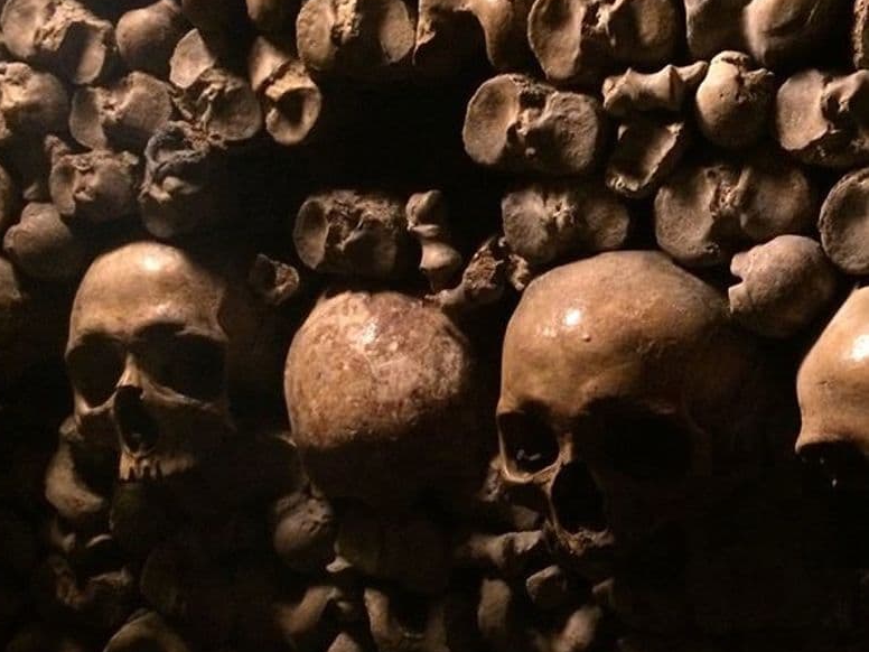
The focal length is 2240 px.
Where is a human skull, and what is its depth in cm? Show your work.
Location: (619, 397)
Edge pixels: (579, 558), (655, 253)
Size in pixels = sqrt((655 - 579)^2 + (558 - 253)^2) = 314 px
True size: about 17.0 cm
Depth = focal length * true size / size in pixels = 2240 * 17.0 / 314 = 121.3 cm
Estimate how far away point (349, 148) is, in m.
1.39
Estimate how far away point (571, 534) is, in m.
1.25
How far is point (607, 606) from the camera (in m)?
1.30
